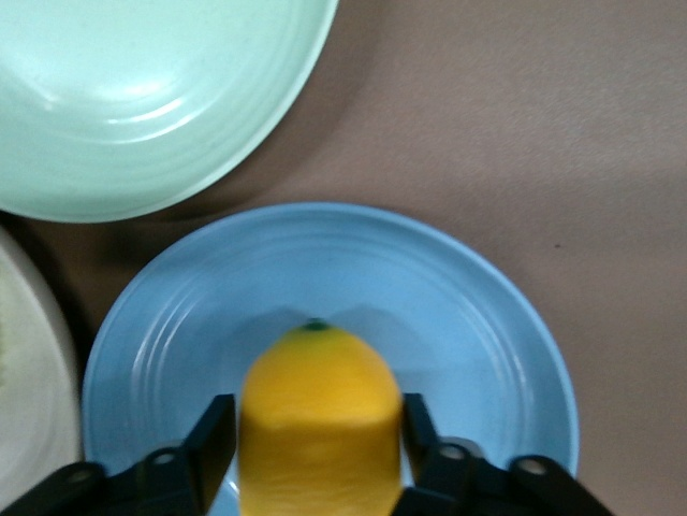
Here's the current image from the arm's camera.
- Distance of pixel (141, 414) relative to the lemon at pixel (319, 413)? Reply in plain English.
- The lemon at pixel (319, 413) and pixel (141, 414) sit about 96 mm from each other.
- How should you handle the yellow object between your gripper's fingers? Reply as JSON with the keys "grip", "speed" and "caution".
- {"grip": "gentle but firm, with a finger on each side", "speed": "slow and steady", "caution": "avoid squeezing too hard, as its rounded shape could slip or be damaged"}
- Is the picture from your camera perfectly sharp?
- No, it looks somewhat soft and slightly blurry.
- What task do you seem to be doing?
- You seem to be picking up a lemon from a blue plate or placing it there.
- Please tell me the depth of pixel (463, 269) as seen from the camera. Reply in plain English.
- From the viewpoint of this photo, pixel (463, 269) is 161 mm away.
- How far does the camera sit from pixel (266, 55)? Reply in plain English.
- Along the camera's viewing axis, pixel (266, 55) is 148 mm out.
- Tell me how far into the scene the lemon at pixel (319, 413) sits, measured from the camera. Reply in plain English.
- The lemon at pixel (319, 413) has a depth from the camera of 128 mm.
